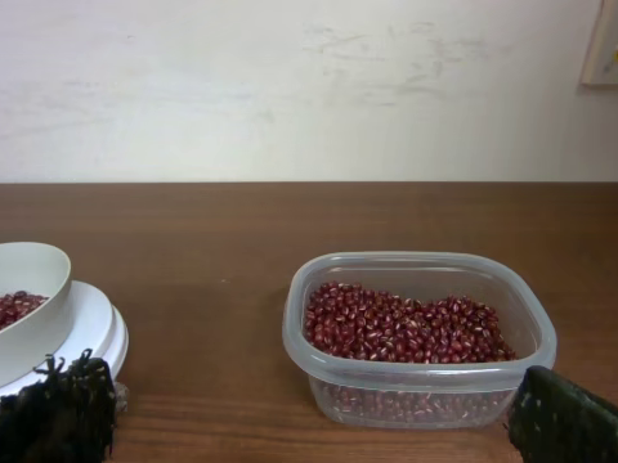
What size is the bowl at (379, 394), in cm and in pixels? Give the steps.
True span ~ 15.5 cm
Edge pixels: (283, 340), (555, 340)
Span in the image = 555 - 283 = 272 px
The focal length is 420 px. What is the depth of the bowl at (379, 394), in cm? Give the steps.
Depth = focal length * true span / span in the image = 420 * 15.5 / 272 = 23.9 cm
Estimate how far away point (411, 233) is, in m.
0.497
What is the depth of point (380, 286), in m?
0.319
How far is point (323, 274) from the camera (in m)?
0.308
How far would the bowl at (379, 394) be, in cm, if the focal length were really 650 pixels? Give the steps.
Depth = focal length * true span / span in the image = 650 * 15.5 / 272 = 37.0 cm
